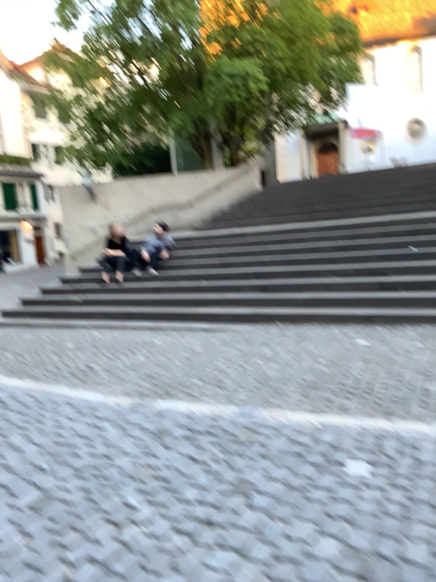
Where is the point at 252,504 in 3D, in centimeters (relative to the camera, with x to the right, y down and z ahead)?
(17, 105, 232)

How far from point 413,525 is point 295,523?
0.51 metres

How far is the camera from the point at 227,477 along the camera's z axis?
8.47 ft

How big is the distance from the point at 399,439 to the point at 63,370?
3.19 metres

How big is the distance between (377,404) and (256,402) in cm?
90

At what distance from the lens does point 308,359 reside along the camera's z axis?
4.81 metres

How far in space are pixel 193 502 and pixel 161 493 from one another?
0.66 feet

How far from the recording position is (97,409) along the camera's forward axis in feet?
12.5

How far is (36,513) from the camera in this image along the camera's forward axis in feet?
8.02

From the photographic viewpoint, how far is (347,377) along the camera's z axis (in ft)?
13.9

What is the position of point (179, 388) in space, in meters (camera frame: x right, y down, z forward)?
(-0.32, 0.89, 4.16)

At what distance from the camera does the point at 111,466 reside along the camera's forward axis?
9.32ft

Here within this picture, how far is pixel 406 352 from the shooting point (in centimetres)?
452

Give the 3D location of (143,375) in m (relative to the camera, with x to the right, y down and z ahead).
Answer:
(-0.69, 0.85, 4.52)

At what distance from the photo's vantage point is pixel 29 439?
135 inches

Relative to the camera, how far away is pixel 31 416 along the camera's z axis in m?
3.87

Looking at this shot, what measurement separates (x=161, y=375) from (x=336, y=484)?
2.33 metres
